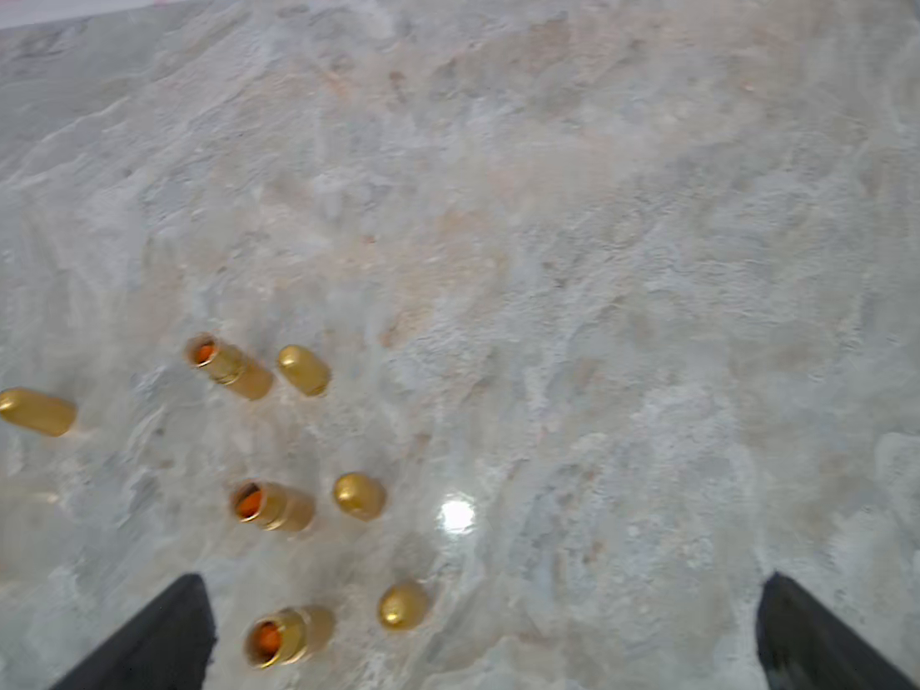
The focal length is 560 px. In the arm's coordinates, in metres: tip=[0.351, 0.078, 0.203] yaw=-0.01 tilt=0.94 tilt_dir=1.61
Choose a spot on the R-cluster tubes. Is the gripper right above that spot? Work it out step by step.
R-cluster tubes: at (274, 506)
Going straight down, the gripper lands at: (518, 597)
Error right in the image ≈ -0.107 m
Error up in the image ≈ 0.033 m
Image right, in the arm's axes = (cos(yaw), sin(yaw)) = (cos(-0.01), sin(-0.01)) = (1.000, -0.010)
Image up, in the arm's axes = (-sin(yaw), cos(yaw)) = (0.010, 1.000)
Move = error right · image right + error up · image up = -0.107 · (1.000, -0.010) + 0.033 · (0.010, 1.000) = (-0.107, 0.034) m
Goal = tip + move = (0.351, 0.078) + (-0.107, 0.034) = (0.244, 0.112) m
Length of the move = √((-0.107)² + 0.034²) = 0.112 m
Lined up (within 0.02 m)? 0.112 ≥ 0.02, so no
